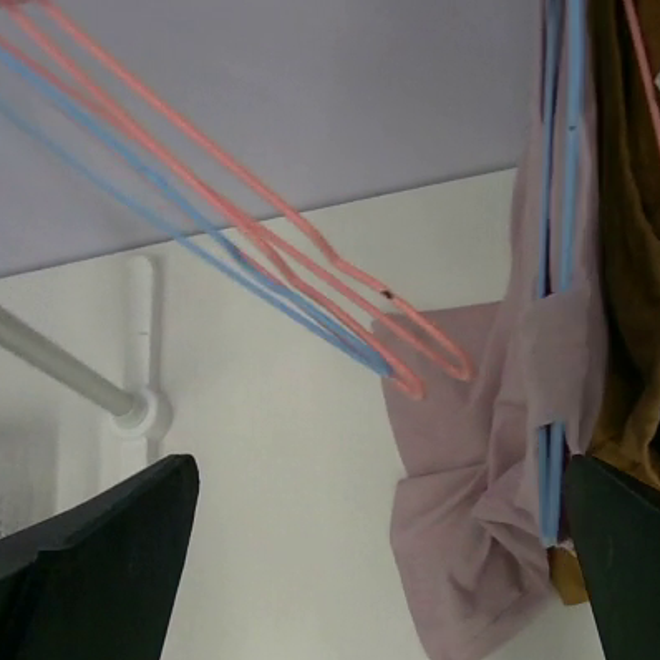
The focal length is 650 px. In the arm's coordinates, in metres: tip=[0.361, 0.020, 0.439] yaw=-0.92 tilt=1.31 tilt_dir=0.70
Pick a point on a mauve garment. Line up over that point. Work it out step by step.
Mauve garment: at (470, 556)
Where the gripper would land: (489, 620)
Error right in the picture: about -0.012 m
Error up in the picture: about 0.049 m
Picture right, in the arm's axes = (cos(yaw), sin(yaw)) = (cos(-0.92), sin(-0.92)) = (0.606, -0.796)
Picture up, in the arm's axes = (-sin(yaw), cos(yaw)) = (0.796, 0.606)
Move = error right * picture right + error up * picture up = -0.012 * (0.606, -0.796) + 0.049 * (0.796, 0.606) = (0.032, 0.039) m
Goal = tip + move = (0.361, 0.020) + (0.032, 0.039) = (0.393, 0.059) m
Distance to move = sqrt(0.032^2 + 0.039^2) = 0.050 m
Already lined up (within 0.02 m)? 0.050 >= 0.02, so no
